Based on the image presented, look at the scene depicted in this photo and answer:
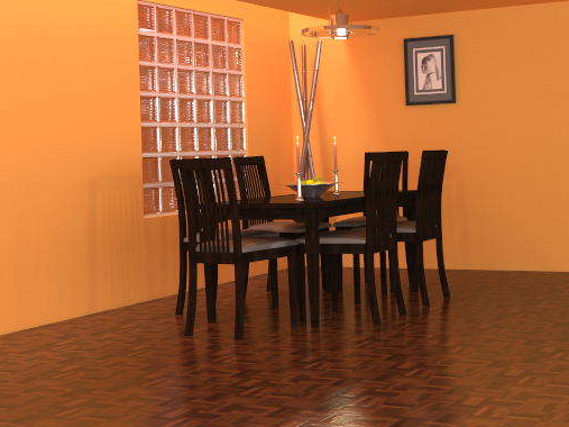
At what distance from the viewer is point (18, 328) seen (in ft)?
16.4

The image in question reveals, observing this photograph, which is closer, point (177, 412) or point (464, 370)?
point (177, 412)

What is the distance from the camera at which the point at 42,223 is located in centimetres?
513

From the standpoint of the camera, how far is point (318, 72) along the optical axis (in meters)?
6.70

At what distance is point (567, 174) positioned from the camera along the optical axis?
616cm

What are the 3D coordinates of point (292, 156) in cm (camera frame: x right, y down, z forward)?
(6, -41, 718)

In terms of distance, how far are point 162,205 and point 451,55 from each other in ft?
7.00

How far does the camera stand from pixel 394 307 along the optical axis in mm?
5138

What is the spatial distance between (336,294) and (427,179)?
0.77 m

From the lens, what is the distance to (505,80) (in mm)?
6322

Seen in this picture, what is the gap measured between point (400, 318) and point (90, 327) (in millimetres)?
1501

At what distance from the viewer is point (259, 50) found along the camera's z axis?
6.81 metres

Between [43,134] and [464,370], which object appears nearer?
[464,370]

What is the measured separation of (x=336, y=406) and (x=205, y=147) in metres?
3.33

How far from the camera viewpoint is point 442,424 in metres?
2.94

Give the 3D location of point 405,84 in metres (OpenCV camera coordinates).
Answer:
(0.82, -0.87, 6.67)

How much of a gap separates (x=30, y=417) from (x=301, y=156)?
12.3ft

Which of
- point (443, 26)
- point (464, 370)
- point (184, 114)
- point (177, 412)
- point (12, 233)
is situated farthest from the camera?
point (443, 26)

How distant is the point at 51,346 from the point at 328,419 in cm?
187

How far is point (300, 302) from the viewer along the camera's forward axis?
4836 millimetres

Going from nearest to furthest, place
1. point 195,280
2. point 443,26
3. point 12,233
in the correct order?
point 195,280, point 12,233, point 443,26

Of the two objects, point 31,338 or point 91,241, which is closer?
point 31,338

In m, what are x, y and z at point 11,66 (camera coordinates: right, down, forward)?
(-1.31, -0.71, 4.94)
